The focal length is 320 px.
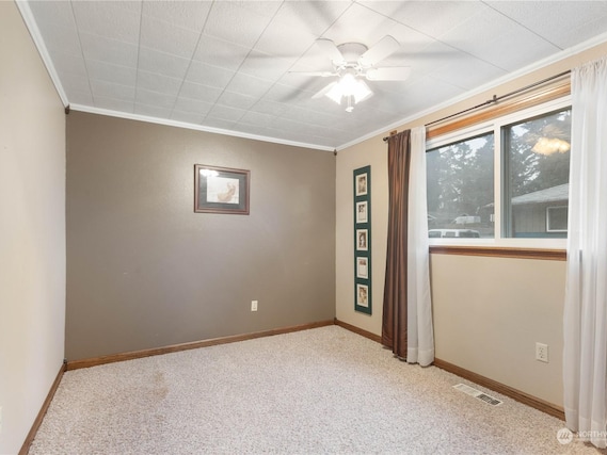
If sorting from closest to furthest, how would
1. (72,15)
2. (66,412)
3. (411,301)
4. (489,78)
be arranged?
(72,15)
(66,412)
(489,78)
(411,301)

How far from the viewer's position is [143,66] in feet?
7.13

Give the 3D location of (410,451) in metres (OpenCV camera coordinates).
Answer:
(0.59, 1.24, 1.77)

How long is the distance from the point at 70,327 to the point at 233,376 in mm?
1518

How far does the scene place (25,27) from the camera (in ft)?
5.40

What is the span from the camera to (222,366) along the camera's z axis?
287 centimetres

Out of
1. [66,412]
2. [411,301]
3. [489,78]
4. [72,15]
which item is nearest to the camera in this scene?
[72,15]

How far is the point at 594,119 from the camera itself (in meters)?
1.92

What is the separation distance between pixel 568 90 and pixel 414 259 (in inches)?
63.8

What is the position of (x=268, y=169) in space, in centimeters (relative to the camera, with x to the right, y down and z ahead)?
(-43, -69, 380)

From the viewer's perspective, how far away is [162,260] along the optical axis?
318cm

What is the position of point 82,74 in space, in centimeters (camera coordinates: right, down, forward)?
(-161, -112, 225)

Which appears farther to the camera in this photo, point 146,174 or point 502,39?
point 146,174

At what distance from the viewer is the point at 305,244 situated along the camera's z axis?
4038 mm

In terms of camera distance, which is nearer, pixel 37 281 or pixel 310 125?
pixel 37 281

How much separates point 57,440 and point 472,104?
12.2 feet

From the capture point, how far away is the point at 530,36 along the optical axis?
6.29ft

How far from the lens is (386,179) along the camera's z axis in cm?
348

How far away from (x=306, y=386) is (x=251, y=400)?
0.46 meters

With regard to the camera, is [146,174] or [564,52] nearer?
[564,52]

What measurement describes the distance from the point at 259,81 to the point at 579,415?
9.81 ft

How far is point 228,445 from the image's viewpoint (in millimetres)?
1787

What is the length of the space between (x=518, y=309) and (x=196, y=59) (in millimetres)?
2857
